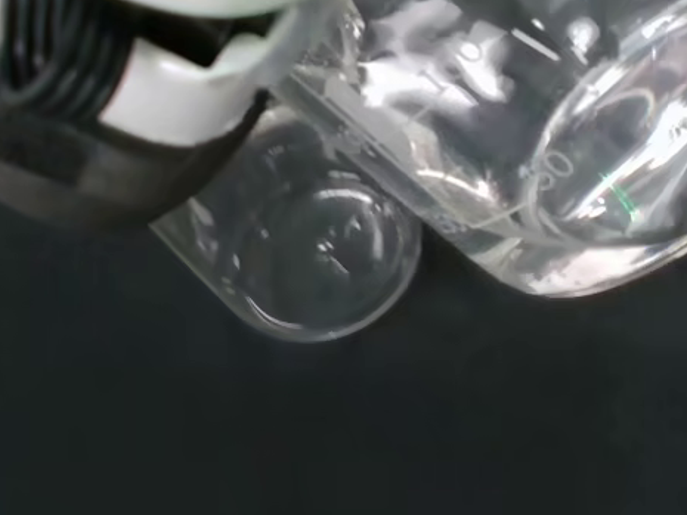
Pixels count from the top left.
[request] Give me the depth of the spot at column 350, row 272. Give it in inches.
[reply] 10.5 inches.
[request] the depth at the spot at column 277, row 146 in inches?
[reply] 11.7 inches.
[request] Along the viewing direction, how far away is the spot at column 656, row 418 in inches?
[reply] 8.8 inches.
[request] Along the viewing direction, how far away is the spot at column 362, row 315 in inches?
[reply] 10.2 inches.
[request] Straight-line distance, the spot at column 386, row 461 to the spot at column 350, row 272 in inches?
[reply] 2.3 inches.
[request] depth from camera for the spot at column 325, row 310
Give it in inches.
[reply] 10.4 inches.
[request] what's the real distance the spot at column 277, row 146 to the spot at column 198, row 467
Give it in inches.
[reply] 4.2 inches.
